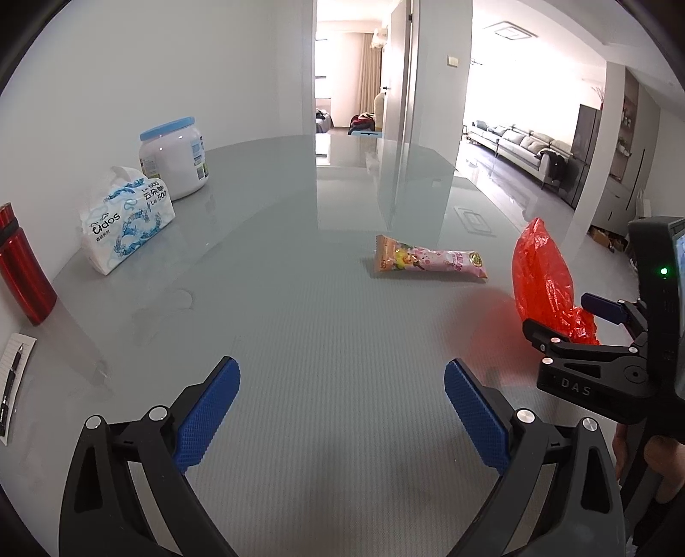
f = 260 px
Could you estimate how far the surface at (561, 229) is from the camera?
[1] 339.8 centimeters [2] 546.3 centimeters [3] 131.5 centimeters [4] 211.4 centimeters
4
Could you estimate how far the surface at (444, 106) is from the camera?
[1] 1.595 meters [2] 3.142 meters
1
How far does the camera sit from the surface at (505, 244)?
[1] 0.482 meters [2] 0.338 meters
2
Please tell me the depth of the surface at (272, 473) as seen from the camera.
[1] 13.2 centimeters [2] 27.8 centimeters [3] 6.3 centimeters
1
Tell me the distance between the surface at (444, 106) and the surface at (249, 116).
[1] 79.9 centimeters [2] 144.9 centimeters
2
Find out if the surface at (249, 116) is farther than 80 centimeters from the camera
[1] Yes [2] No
1
